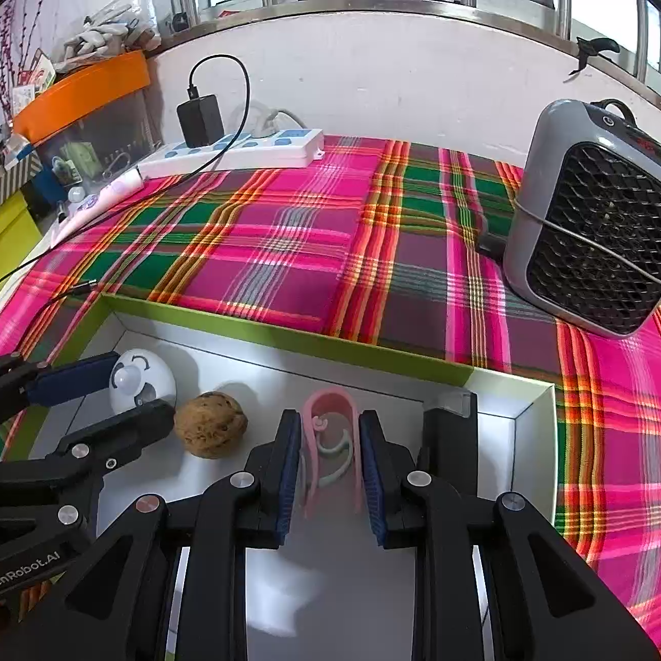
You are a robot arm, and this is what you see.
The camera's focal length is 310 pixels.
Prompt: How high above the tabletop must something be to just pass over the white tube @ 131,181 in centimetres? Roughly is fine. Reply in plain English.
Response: Measured up from the tabletop, the highest point of the white tube @ 131,181 is at 3 cm.

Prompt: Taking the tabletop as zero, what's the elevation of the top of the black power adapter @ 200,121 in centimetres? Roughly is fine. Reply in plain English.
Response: The top of the black power adapter @ 200,121 is 9 cm above the tabletop.

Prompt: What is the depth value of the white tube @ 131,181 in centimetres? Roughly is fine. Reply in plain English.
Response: The range from the camera to the white tube @ 131,181 is 30 cm.

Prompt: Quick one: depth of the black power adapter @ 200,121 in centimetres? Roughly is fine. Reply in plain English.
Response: The camera sees the black power adapter @ 200,121 at a depth of 29 cm.

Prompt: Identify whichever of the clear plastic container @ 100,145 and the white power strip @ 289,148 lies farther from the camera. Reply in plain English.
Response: Between the clear plastic container @ 100,145 and the white power strip @ 289,148, the one lying at greater depth is the clear plastic container.

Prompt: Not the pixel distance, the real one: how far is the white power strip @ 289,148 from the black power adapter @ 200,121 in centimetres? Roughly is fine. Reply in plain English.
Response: From the white power strip @ 289,148 to the black power adapter @ 200,121 it is 13 cm.

